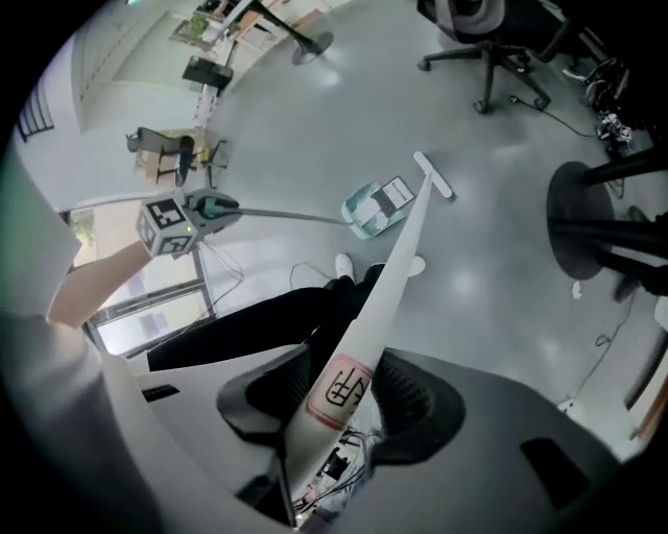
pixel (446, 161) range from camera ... 549 mm.
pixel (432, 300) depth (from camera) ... 716 mm.
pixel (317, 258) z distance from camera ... 1039 mm.
